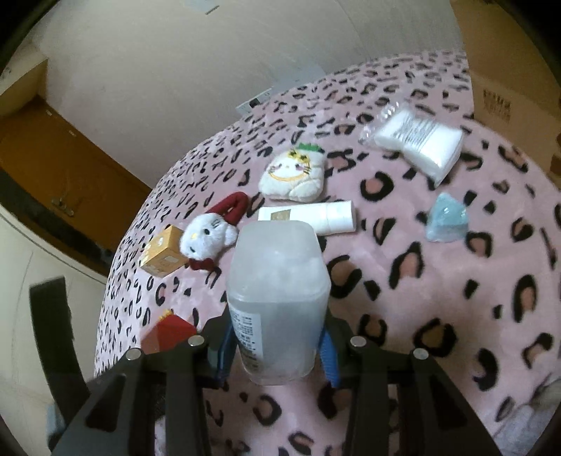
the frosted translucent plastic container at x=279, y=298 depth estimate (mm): 76
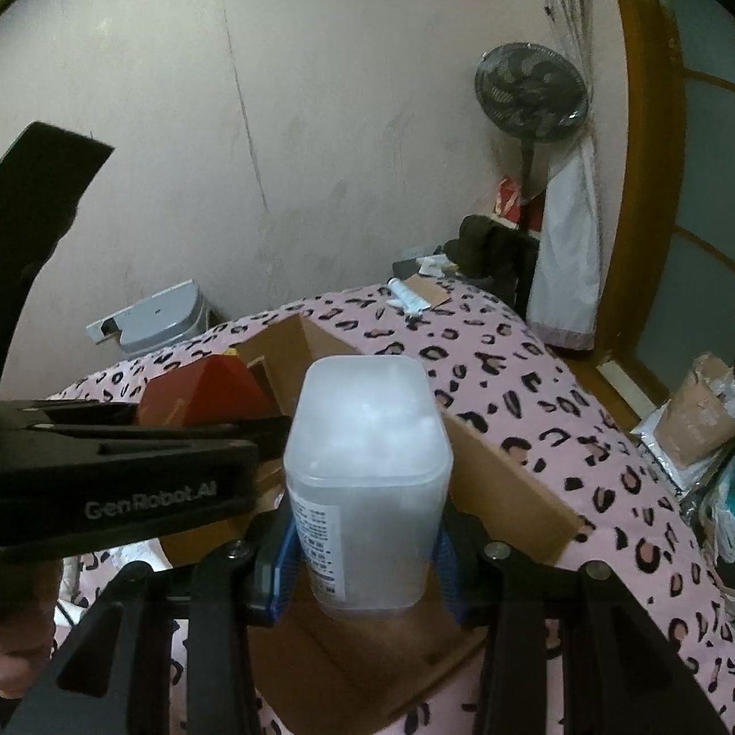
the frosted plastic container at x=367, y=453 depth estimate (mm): 80
